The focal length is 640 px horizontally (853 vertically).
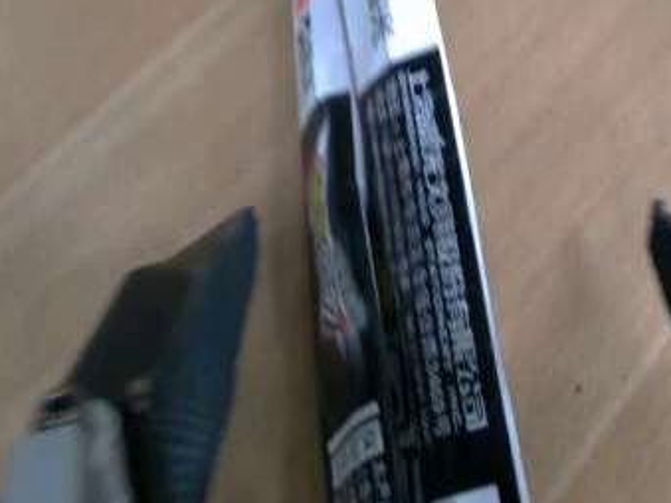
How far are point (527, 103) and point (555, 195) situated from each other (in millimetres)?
22

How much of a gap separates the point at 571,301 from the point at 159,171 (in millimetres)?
110

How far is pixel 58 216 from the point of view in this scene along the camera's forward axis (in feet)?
0.571

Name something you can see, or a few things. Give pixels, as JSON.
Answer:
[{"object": "wrapper", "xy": [394, 337]}]

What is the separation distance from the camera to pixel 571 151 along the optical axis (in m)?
0.168

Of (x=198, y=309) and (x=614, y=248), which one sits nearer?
(x=198, y=309)

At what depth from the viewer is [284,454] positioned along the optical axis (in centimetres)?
15.1

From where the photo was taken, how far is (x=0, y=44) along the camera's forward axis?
194 millimetres

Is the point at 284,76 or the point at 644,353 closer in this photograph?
the point at 644,353

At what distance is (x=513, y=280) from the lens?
0.517 feet

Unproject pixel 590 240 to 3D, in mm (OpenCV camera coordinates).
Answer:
(66, -2, 159)

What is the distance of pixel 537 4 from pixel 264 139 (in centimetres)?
8.5

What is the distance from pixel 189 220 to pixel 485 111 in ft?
0.271

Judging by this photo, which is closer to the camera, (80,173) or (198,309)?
(198,309)

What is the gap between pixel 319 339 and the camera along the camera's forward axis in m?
0.153

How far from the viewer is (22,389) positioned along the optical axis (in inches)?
6.28

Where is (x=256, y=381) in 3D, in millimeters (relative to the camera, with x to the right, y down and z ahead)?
(-19, 23, 156)

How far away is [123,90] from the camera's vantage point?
185mm
